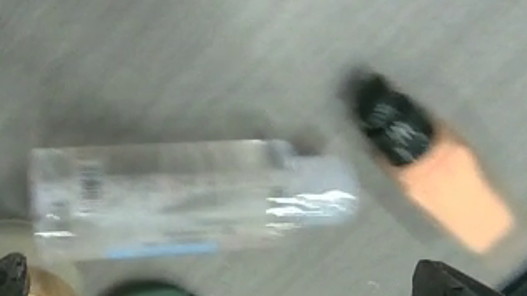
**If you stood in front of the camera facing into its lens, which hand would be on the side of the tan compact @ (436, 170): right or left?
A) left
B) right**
A) left

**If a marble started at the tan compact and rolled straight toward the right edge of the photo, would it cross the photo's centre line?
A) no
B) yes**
A) no

